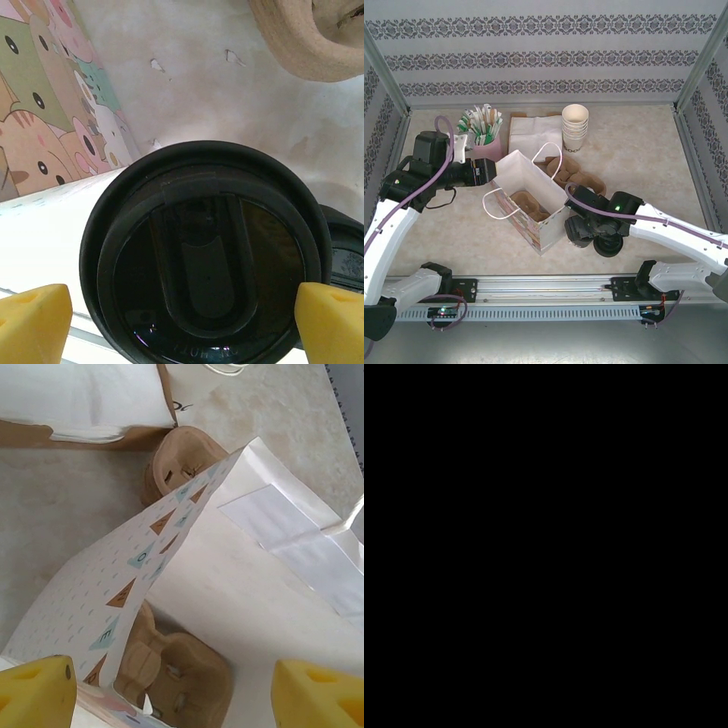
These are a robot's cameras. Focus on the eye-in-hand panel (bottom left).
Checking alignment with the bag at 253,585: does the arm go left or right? Hmm, right.
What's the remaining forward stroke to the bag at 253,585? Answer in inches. Roughly 6 inches.
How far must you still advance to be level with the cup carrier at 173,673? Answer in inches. Approx. 9 inches.
